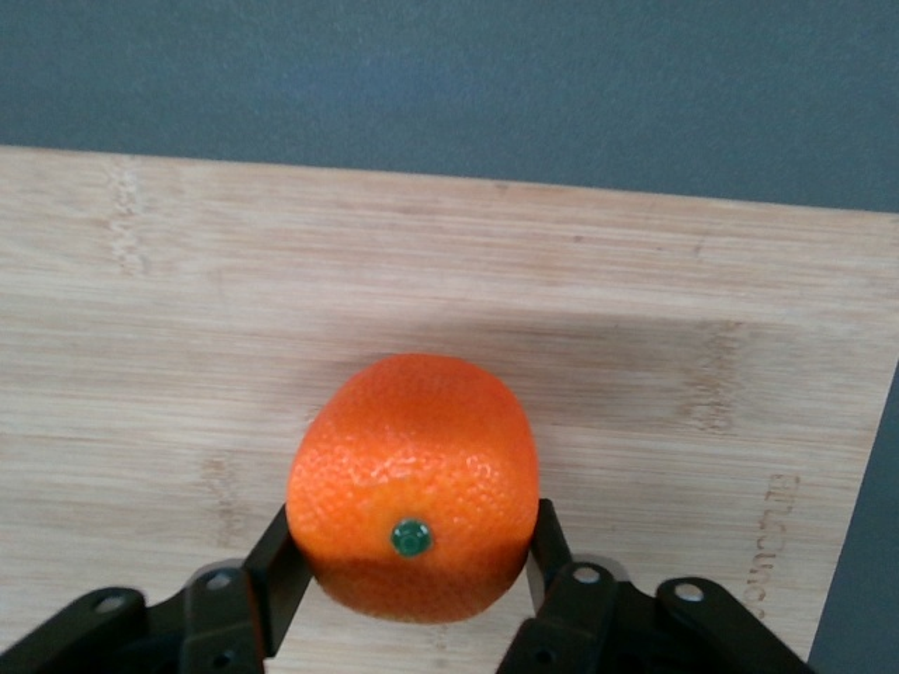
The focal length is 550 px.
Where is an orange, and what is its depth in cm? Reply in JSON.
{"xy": [413, 490], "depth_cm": 11.6}
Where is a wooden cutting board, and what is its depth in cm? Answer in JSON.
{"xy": [697, 350], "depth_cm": 16.6}
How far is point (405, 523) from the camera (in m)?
0.117
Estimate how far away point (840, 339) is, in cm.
16.4
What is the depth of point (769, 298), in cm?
16.2
